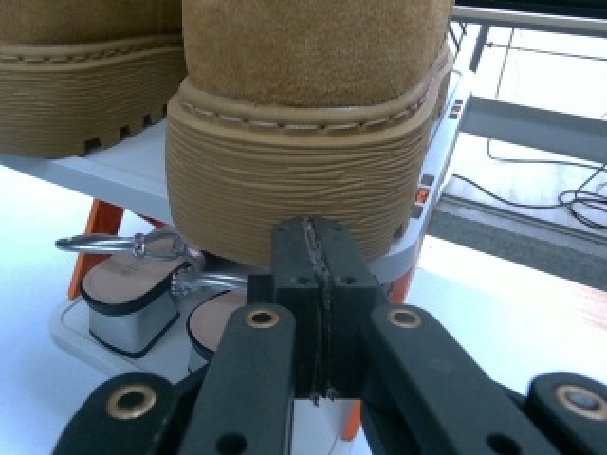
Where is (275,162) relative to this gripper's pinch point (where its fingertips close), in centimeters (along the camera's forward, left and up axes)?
(0.5, 0.8, 2.5)

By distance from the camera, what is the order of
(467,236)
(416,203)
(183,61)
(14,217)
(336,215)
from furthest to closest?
(467,236) > (14,217) > (183,61) > (416,203) > (336,215)

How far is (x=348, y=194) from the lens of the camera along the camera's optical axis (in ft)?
0.352

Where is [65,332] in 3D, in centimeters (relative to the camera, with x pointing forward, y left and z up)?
(29.3, 17.8, -7.9)

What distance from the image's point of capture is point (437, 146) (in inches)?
8.08

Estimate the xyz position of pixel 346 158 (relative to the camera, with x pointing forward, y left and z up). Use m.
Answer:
(0.112, -0.011, 0.019)

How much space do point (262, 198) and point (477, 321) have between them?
297 mm

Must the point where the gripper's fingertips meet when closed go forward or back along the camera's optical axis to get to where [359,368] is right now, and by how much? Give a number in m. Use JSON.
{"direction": "back", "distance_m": 0.033}

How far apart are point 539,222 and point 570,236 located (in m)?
0.104

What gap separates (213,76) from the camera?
12.3cm

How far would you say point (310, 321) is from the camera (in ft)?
0.254

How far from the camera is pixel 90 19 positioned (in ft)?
0.541

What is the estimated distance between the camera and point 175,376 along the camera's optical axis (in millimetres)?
275

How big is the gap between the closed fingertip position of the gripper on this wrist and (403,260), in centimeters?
4.1

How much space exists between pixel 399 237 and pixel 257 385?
0.099 metres

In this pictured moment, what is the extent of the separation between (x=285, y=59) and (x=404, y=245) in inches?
2.73

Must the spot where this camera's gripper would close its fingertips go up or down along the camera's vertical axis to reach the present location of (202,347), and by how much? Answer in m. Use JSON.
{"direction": "down", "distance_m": 0.063}

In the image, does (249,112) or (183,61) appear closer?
(249,112)

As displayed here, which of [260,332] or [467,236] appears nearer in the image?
[260,332]

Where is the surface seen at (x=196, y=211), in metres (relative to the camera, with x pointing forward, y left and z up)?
(0.137, 0.036, 0.005)

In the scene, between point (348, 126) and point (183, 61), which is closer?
point (348, 126)

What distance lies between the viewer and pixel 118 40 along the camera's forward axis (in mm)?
182

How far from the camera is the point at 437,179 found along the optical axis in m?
0.178

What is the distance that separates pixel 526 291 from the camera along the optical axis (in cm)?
39.3

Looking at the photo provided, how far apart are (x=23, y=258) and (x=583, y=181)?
2.127m

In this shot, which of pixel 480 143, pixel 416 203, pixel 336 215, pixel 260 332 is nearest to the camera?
pixel 260 332

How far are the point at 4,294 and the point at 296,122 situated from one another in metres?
0.340
